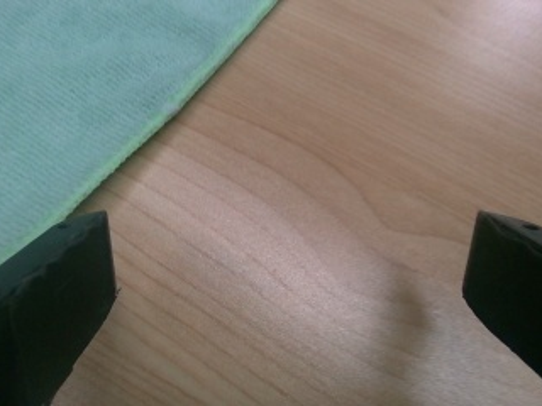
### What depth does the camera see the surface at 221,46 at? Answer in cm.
15.0 centimetres

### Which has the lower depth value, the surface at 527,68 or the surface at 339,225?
the surface at 339,225

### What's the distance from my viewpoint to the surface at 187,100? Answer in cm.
13.8 centimetres

